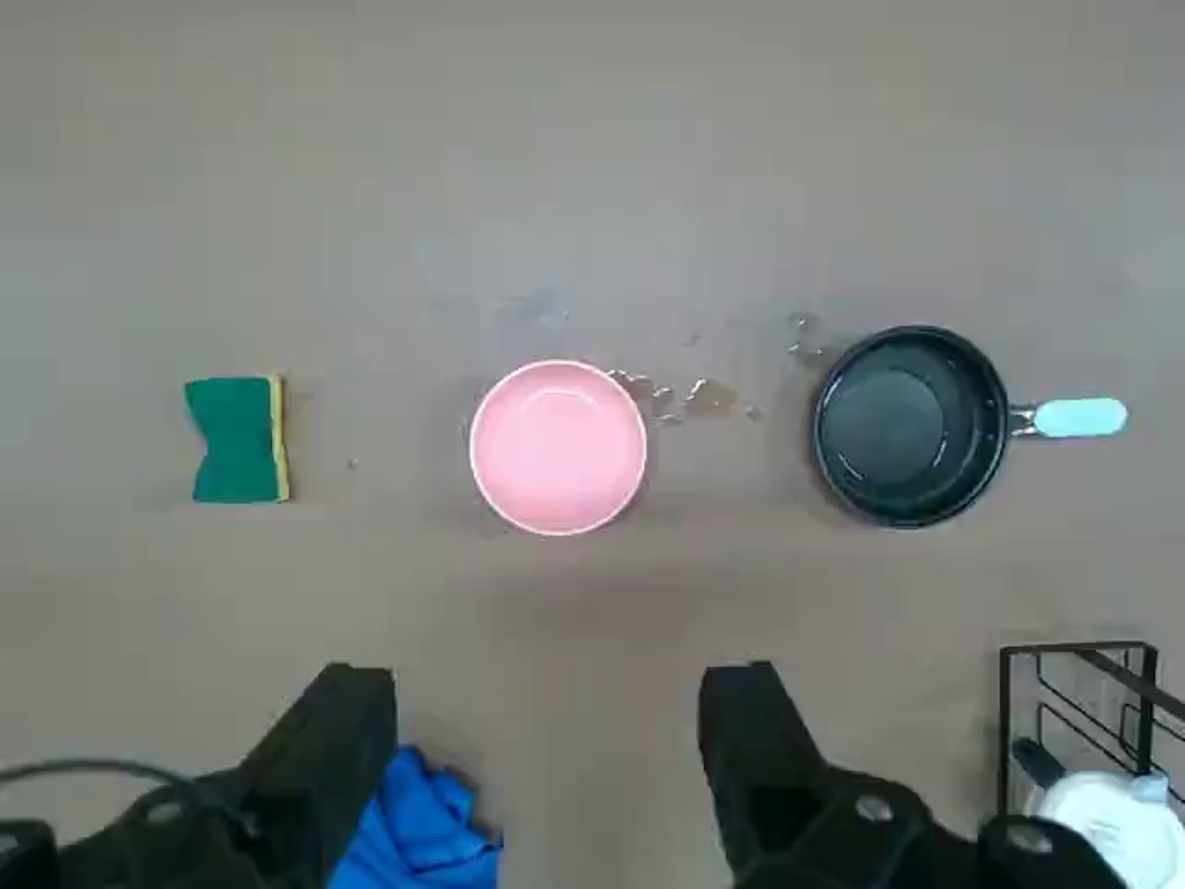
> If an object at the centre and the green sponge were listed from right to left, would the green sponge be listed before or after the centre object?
after
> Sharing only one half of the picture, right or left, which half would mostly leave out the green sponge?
right
